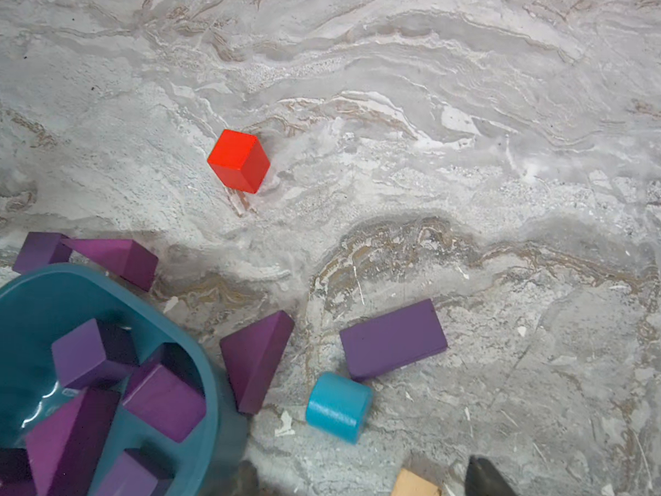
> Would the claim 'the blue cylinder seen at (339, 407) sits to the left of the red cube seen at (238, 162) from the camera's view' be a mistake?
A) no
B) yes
B
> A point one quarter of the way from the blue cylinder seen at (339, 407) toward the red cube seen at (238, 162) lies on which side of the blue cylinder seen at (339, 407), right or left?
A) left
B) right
A
